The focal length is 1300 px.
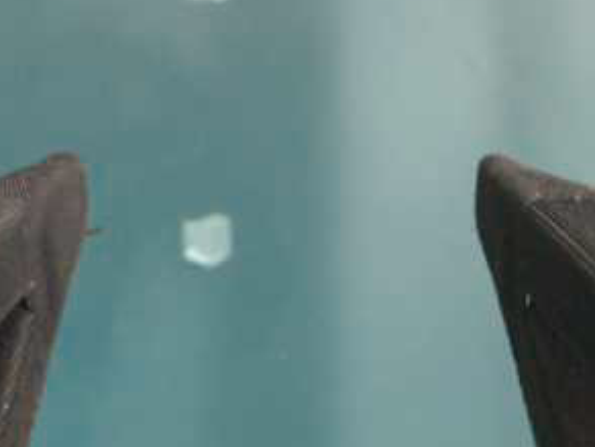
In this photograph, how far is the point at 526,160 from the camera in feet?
0.994

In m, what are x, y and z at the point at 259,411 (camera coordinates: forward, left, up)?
(0.279, 0.008, -0.040)

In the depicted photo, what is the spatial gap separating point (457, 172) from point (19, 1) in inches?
4.40

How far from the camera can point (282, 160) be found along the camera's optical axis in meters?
0.299

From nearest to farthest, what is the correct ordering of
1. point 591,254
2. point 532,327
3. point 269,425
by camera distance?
point 591,254 → point 532,327 → point 269,425

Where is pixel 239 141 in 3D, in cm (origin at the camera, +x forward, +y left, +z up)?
(29.9, 1.3, 1.9)

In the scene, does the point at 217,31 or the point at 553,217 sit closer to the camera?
the point at 553,217

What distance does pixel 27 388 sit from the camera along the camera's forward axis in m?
0.147

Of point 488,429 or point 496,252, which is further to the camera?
point 488,429

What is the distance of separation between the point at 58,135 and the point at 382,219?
0.250 feet

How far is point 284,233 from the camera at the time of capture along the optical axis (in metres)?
0.292

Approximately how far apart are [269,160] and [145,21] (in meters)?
0.046

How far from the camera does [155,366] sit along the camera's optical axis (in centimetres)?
28.1

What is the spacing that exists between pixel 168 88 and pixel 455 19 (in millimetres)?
72

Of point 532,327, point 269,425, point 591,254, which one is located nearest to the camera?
point 591,254

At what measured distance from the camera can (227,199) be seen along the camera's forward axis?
0.294m

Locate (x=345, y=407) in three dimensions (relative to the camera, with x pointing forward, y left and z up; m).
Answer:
(0.281, -0.010, -0.039)

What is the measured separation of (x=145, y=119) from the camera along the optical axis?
300 mm

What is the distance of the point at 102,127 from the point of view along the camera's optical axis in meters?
0.298

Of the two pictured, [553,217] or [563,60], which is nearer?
[553,217]

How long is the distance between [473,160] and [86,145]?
8.9 cm

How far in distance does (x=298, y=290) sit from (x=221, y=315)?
0.018 metres

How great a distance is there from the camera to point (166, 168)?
0.296 meters
